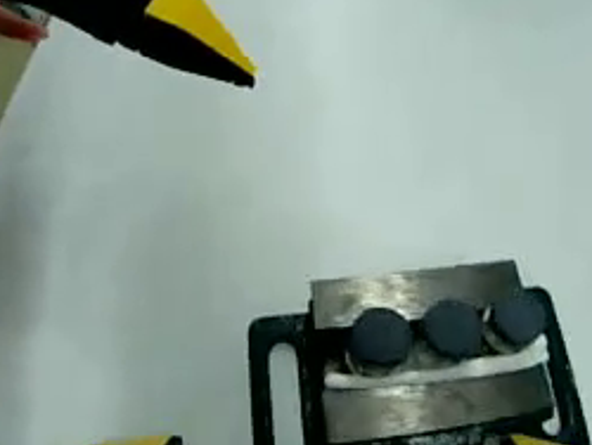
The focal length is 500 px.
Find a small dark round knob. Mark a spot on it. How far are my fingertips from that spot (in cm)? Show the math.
Where the fingertips would meet: at (343, 432), depth ≈ 12.5 cm
Small dark round knob: at (382, 334), depth ≈ 14.7 cm
Ahead = object depth − fingertip depth = 14.7 − 12.5 = 2.2 cm
Right of the fingertips ≈ 1.2 cm
Down from the fingertips ≈ -2.2 cm
Total distance = √(ahead² + right² + down²) = √(2.2² + 1.2² + (-2.2)²) = 3.3 cm
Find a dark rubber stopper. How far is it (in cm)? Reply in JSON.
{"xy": [519, 313], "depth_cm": 14.9}
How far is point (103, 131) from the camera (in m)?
0.286
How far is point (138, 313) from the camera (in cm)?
21.8
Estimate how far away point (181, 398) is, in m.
0.195
